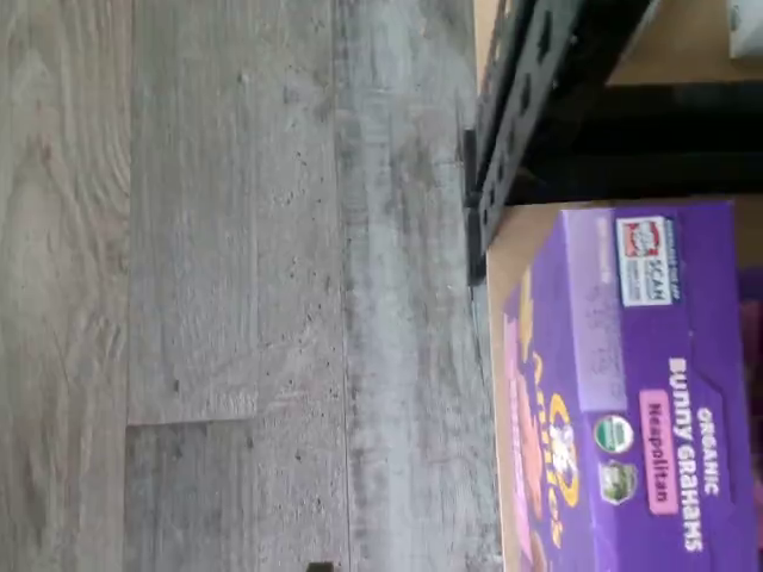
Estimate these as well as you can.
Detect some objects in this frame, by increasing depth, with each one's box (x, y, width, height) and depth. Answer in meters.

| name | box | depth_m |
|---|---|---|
| purple cracker box | [504, 203, 254, 369] | 0.196 |
| black metal shelf | [463, 0, 300, 284] | 0.332 |

